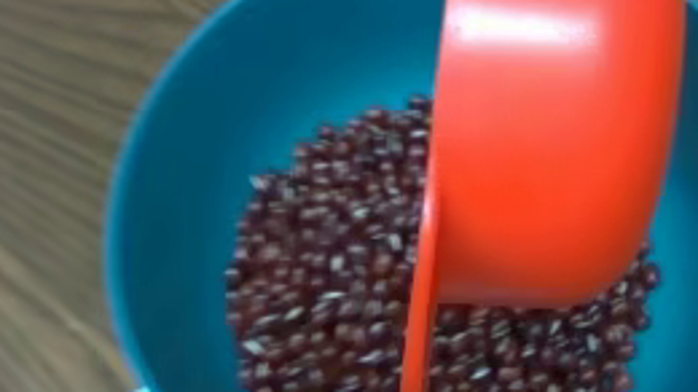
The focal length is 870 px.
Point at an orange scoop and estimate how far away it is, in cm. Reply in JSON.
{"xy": [562, 38], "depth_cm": 9.9}
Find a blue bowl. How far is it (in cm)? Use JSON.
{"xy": [312, 49], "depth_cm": 26.2}
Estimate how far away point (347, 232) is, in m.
0.258
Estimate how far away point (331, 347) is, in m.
0.243
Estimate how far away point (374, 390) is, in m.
0.240
